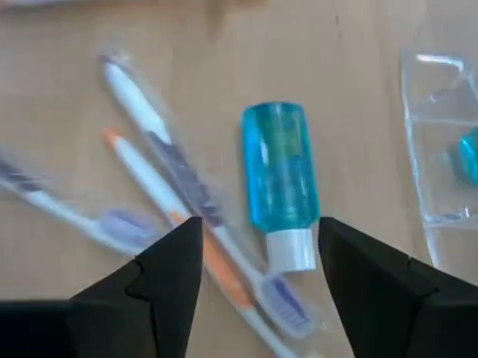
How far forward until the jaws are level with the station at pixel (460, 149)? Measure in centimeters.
9.7 cm along the approach axis.
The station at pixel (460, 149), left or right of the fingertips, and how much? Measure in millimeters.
Roughly 129 mm to the right.
